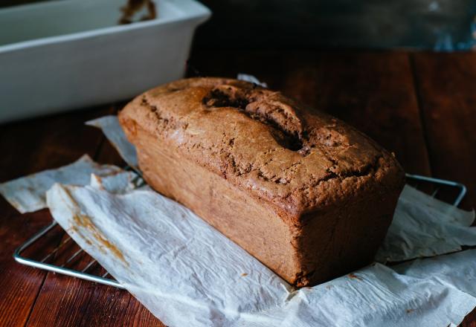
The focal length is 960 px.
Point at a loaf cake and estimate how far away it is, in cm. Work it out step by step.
Location: (266, 174)
Edges: (128, 105), (384, 232)
Apparent size = sqrt((384 - 128)^2 + (232 - 105)^2) = 286 px
Real size ≈ 22.0 cm
Distance = focal length * real size / apparent size = 960 * 22.0 / 286 = 73.8 cm
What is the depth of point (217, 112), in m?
0.762
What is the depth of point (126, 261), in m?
0.751
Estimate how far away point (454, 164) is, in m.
0.909
